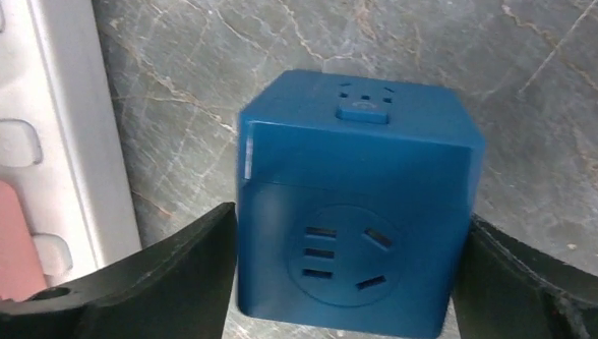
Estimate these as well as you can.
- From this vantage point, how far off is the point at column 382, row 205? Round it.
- Approximately 11 centimeters.
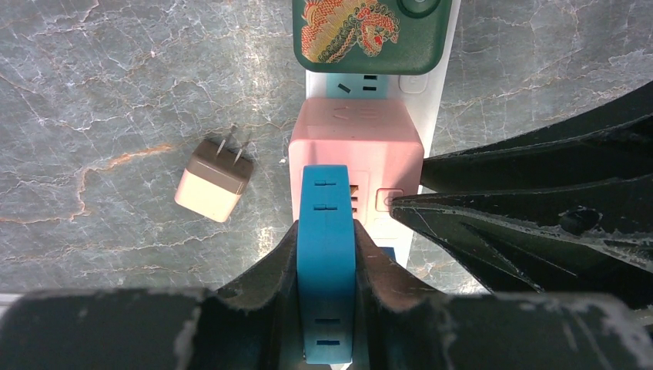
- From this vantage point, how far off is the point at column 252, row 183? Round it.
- Approximately 26 centimeters.
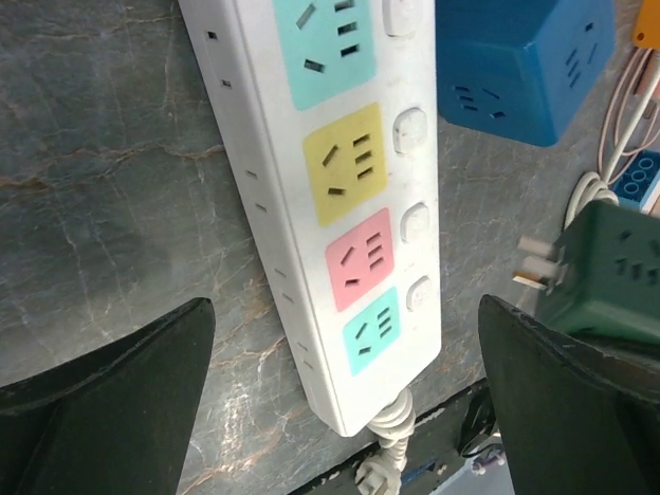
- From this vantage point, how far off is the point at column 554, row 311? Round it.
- Approximately 19 centimeters.
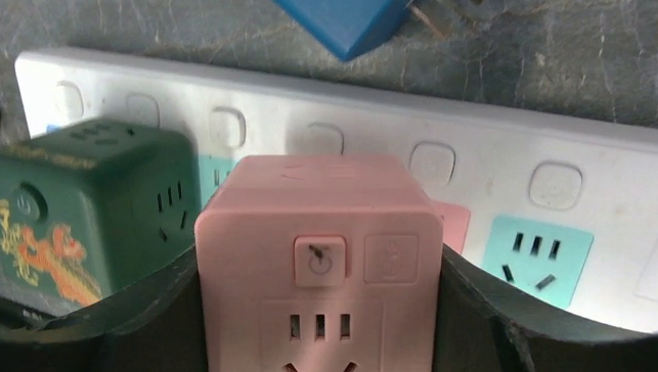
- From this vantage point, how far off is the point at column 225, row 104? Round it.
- Approximately 18 centimeters.
